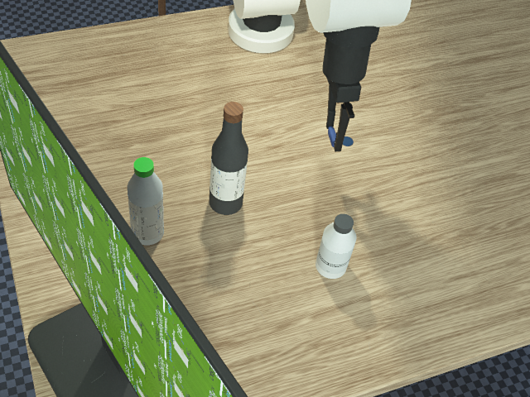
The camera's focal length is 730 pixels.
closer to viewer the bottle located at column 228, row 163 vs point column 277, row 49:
The bottle located at column 228, row 163.
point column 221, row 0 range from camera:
2.95 metres.
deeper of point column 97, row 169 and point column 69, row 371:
Point column 97, row 169.
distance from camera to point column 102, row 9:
2.85 metres.
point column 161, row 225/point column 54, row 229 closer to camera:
Point column 54, row 229.
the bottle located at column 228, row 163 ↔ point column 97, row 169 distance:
0.28 metres.
